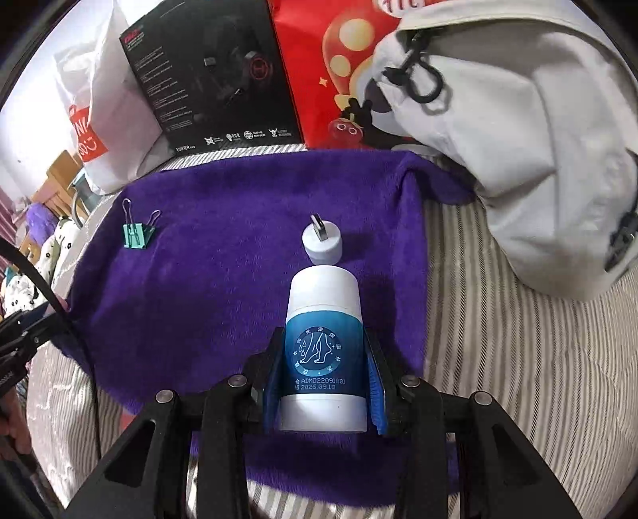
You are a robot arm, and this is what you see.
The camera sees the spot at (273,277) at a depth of 161 millimetres.
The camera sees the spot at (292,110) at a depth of 214 millimetres.
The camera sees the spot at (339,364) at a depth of 89 millimetres.
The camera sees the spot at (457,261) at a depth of 152 millimetres.
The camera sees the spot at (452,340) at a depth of 127 millimetres.
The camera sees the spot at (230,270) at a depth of 170 millimetres.
